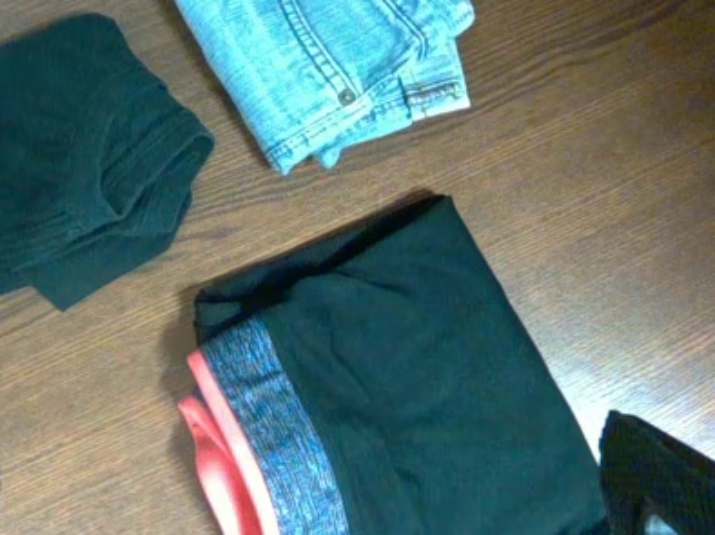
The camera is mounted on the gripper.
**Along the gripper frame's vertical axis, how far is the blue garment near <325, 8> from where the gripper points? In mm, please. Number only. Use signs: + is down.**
-52

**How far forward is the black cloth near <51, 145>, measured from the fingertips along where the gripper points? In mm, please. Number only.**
255

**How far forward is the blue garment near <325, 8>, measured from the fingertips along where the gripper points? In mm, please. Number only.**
305

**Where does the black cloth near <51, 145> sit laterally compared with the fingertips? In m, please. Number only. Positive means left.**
0.129

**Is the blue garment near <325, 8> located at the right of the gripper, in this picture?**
yep

